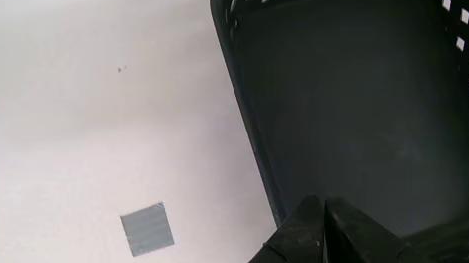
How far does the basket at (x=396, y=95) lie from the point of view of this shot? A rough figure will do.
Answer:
22 cm.
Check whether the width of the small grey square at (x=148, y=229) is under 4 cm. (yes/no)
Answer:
Yes.
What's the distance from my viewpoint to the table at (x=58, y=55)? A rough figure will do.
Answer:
21 cm.
